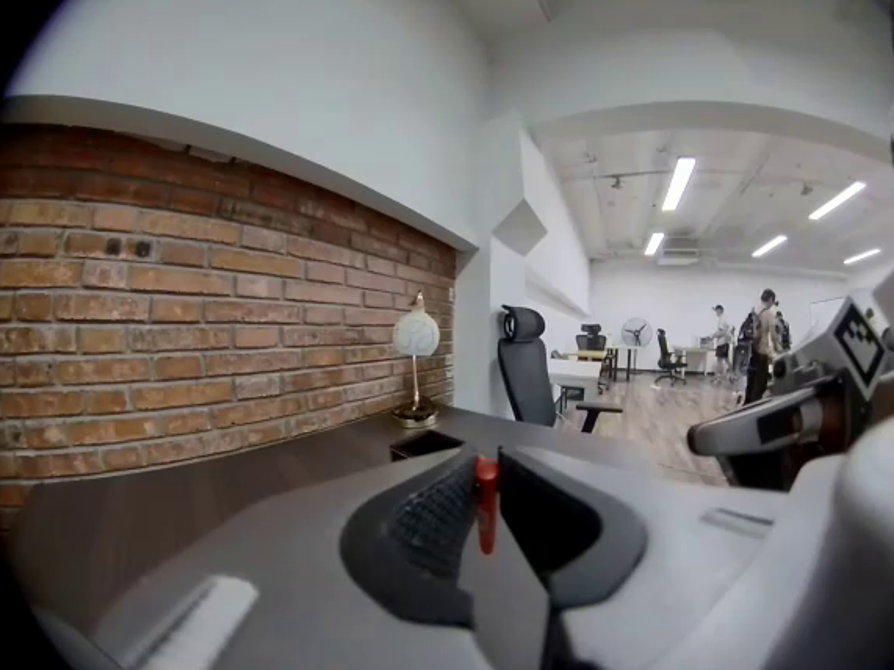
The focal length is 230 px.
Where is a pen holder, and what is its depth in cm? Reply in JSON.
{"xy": [429, 443], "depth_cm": 36.5}
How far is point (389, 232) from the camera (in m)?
0.763
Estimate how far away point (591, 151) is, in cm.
214.6
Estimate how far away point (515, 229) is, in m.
1.065
